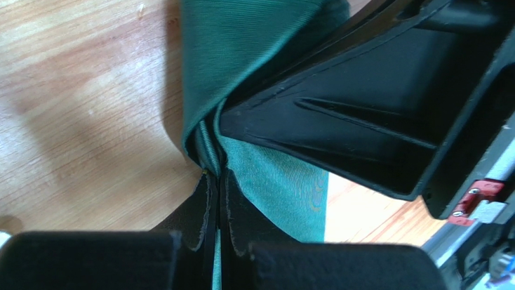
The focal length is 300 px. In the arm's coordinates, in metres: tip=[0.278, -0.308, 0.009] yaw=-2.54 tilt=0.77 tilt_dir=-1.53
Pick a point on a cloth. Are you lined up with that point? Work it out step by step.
Cloth: pixel (256, 19)
Where the gripper would land, going straight down: (212, 172)
Error right in the image ≈ 0.009 m
Error up in the image ≈ 0.071 m
Image right, in the arm's axes = (cos(yaw), sin(yaw)) = (cos(-2.54), sin(-2.54)) = (-0.824, -0.566)
Image up, in the arm's axes = (-sin(yaw), cos(yaw)) = (0.566, -0.824)
Move = error right × image right + error up × image up = 0.009 × (-0.824, -0.566) + 0.071 × (0.566, -0.824) = (0.033, -0.064) m
Goal = tip + move = (0.278, -0.308) + (0.033, -0.064) = (0.311, -0.372) m
Length of the move = √(0.033² + (-0.064)²) = 0.072 m
Lined up (within 0.02 m)? 0.072 ≥ 0.02, so no
